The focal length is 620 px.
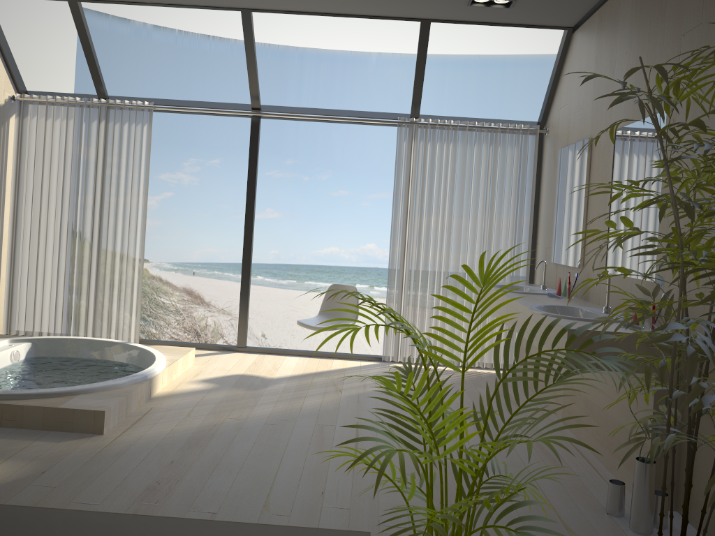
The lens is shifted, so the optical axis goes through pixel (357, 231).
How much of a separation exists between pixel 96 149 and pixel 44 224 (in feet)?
2.58

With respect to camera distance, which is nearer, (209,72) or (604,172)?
(604,172)

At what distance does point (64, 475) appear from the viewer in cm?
269

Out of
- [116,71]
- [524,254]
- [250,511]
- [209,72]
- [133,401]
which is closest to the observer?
[250,511]

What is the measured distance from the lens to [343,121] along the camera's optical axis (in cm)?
533

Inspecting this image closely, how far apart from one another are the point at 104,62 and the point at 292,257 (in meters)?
6.25

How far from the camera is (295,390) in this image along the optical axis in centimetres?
427

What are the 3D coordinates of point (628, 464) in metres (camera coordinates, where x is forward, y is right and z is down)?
(2.94, 1.29, 1.11)

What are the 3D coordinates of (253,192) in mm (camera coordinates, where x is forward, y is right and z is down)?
(5371, -907, -336)

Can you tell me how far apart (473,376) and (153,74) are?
39.7ft

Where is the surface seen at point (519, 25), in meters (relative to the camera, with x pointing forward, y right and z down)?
(4.64, 1.22, -1.54)

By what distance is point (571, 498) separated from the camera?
2792mm

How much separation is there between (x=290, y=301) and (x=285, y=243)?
1.47 m

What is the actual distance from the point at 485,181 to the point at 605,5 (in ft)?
5.48

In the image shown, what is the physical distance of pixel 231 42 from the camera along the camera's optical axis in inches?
598

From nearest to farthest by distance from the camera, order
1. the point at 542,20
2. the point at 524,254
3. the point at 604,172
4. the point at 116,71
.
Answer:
the point at 604,172 < the point at 542,20 < the point at 524,254 < the point at 116,71

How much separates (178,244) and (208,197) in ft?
4.41

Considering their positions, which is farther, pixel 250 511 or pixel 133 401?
pixel 133 401

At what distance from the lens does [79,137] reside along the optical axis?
17.5 feet

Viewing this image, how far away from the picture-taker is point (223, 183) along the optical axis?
15.2 meters

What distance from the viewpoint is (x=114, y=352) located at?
4.71m

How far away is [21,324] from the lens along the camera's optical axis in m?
5.32

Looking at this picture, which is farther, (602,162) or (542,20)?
(542,20)
